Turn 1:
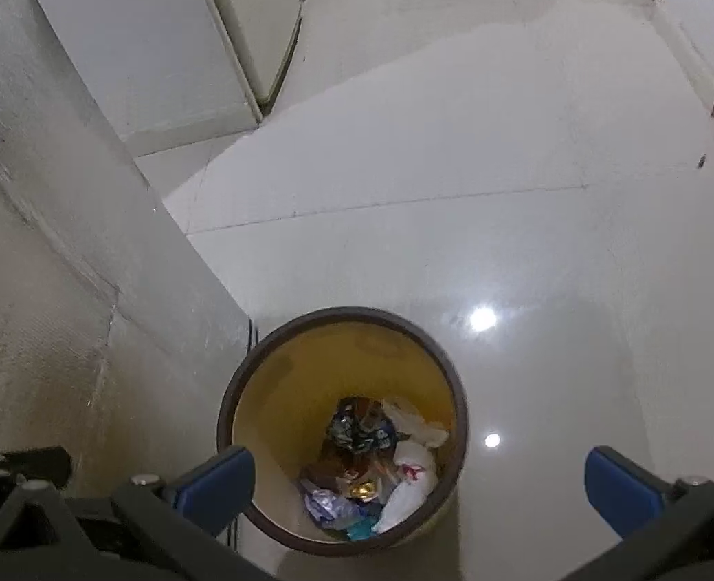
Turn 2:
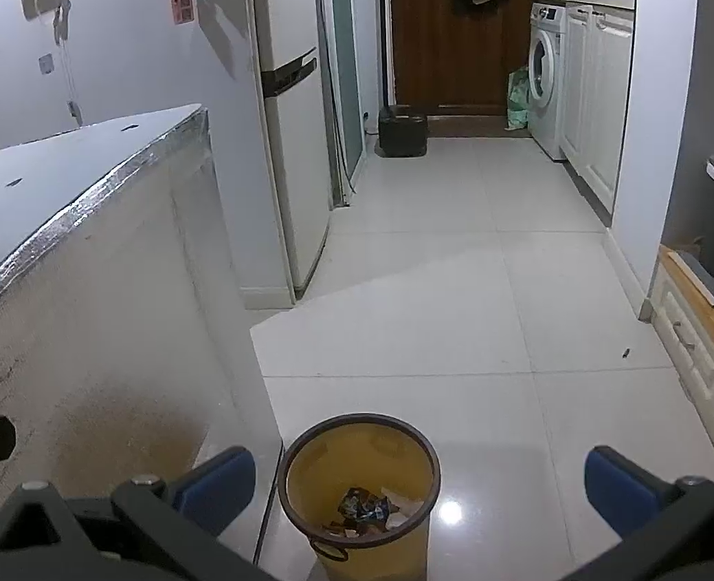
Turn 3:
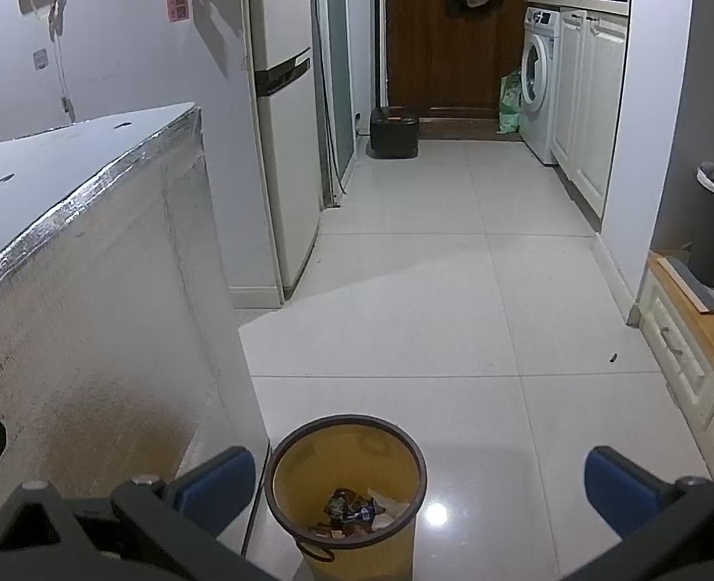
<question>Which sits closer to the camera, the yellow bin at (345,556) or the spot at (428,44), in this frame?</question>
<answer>yellow bin at (345,556)</answer>
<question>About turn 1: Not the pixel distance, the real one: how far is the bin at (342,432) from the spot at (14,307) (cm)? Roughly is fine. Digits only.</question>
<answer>42</answer>
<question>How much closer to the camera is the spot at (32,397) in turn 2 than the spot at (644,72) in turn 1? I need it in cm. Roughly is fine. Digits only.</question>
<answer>66</answer>
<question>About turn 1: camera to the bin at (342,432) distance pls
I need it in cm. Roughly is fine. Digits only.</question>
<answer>63</answer>
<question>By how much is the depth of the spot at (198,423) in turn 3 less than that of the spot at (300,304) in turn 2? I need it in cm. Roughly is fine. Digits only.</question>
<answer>88</answer>
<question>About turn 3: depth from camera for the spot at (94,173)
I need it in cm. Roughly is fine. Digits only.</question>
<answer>48</answer>
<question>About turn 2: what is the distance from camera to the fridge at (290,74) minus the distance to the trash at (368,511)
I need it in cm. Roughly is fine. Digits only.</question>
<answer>50</answer>
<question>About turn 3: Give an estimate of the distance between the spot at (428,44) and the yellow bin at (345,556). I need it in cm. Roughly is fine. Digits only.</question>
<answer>303</answer>
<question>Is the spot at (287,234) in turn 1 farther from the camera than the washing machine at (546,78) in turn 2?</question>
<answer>Nope.</answer>
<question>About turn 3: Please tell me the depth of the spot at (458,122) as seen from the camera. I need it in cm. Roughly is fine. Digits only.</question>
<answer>315</answer>
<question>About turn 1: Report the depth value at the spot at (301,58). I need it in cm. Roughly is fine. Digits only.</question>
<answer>131</answer>
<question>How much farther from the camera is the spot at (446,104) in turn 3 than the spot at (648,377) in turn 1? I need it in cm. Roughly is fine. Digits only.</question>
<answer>249</answer>
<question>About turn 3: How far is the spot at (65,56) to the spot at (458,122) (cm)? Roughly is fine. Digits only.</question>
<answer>251</answer>
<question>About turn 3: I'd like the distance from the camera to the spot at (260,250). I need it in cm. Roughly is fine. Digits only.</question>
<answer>148</answer>
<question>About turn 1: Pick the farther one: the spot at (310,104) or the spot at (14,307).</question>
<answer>spot at (310,104)</answer>
